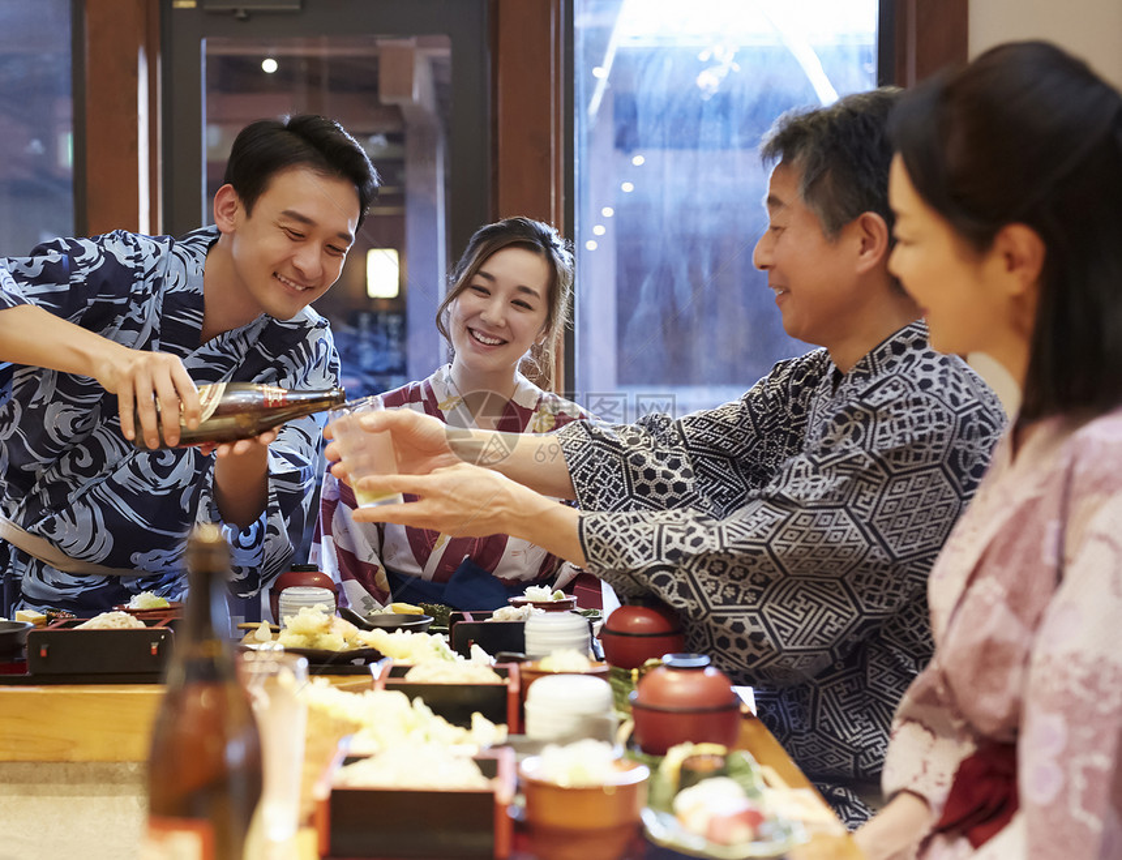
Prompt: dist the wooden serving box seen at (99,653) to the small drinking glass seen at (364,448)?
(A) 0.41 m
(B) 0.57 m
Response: A

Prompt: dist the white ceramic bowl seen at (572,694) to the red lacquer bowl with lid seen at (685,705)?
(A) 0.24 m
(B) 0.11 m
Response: B

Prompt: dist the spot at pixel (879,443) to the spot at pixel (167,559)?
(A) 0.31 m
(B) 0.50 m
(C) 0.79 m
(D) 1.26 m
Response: D

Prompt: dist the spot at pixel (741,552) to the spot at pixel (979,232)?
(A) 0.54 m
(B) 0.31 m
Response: A

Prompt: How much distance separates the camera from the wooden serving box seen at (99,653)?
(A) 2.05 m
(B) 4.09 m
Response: A

